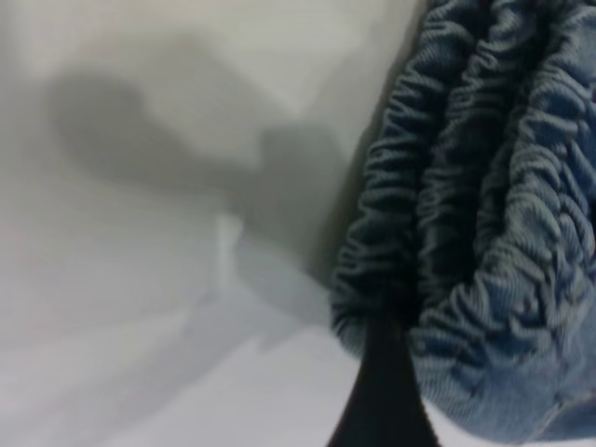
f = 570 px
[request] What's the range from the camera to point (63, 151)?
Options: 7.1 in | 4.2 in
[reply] 4.2 in
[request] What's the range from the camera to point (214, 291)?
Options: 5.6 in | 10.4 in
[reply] 5.6 in
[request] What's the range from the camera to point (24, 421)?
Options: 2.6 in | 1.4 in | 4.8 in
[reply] 4.8 in
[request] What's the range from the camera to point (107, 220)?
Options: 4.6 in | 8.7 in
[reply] 4.6 in
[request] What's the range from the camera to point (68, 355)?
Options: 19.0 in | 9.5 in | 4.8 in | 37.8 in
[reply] 4.8 in
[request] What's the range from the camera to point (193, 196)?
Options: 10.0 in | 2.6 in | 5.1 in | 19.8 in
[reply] 5.1 in
